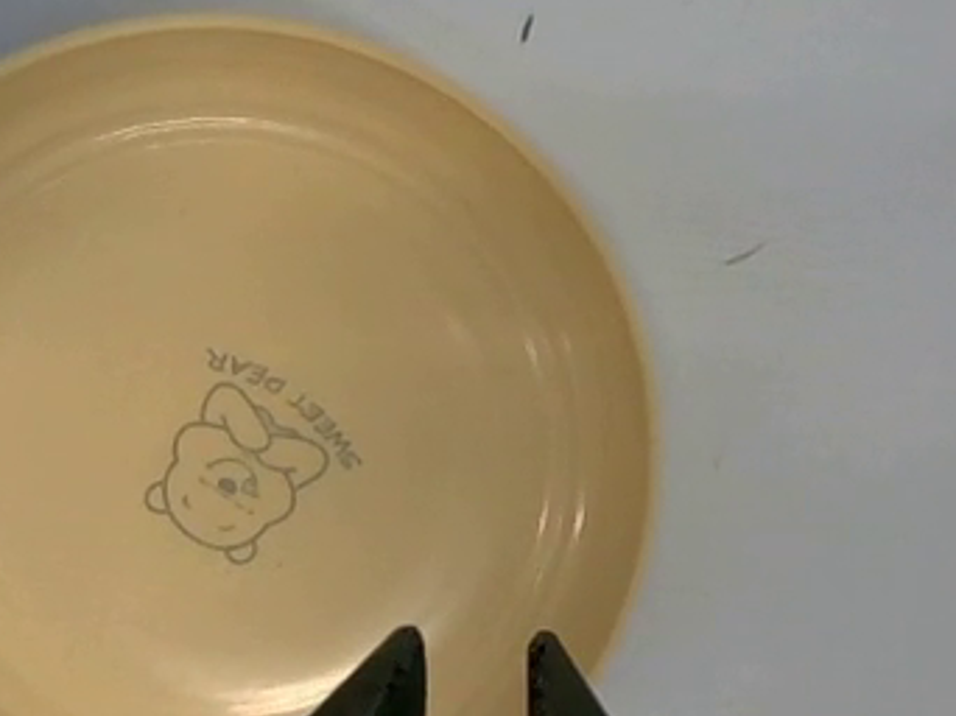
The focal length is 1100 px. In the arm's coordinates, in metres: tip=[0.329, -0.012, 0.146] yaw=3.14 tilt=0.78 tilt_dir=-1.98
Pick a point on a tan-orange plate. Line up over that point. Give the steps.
Tan-orange plate: pixel (199, 426)
Where the gripper would land: (302, 511)
Offset right in the picture ≈ -0.024 m
Offset up in the picture ≈ 0.021 m
Picture right, in the arm's axes = (cos(yaw), sin(yaw)) = (cos(3.14), sin(3.14)) = (-1.000, 0.002)
Picture up, in the arm's axes = (-sin(yaw), cos(yaw)) = (-0.002, -1.000)
Move = offset right × picture right + offset up × picture up = -0.024 × (-1.000, 0.002) + 0.021 × (-0.002, -1.000) = (0.024, -0.021) m
New position = tip + move = (0.329, -0.012) + (0.024, -0.021) = (0.353, -0.033) m
Length of the move = √(0.024² + (-0.021)²) = 0.032 m
Lined up to begin with (within 0.02 m)? 0.032 ≥ 0.02, so no
